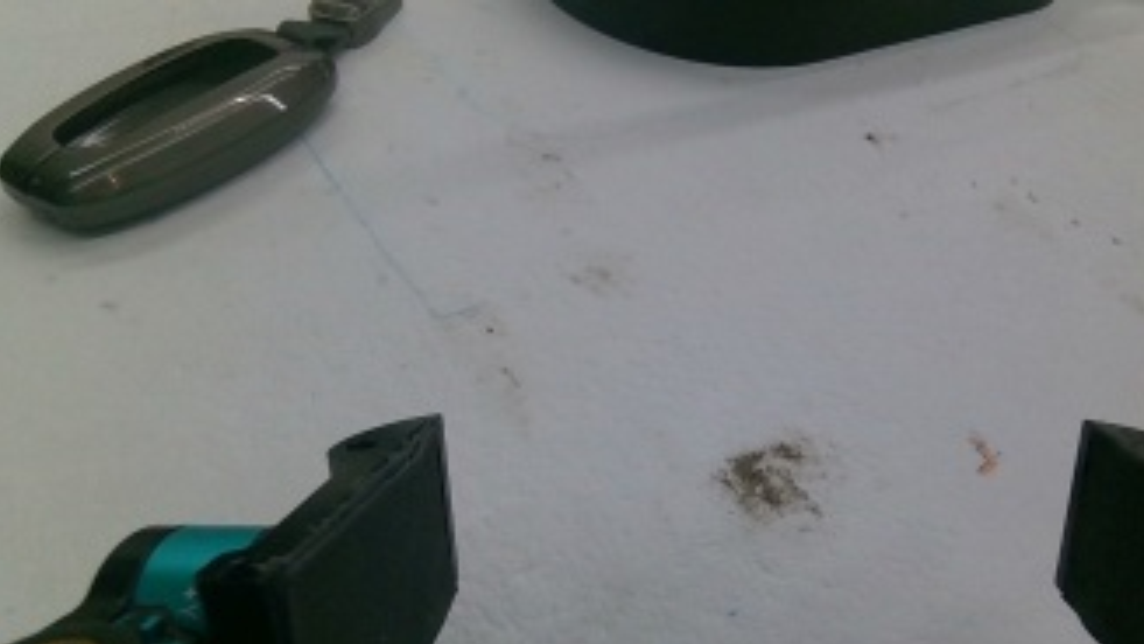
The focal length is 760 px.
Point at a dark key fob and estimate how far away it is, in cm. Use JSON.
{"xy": [194, 113], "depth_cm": 19.6}
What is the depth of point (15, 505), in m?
0.142
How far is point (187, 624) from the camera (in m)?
0.068
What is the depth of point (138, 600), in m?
0.070
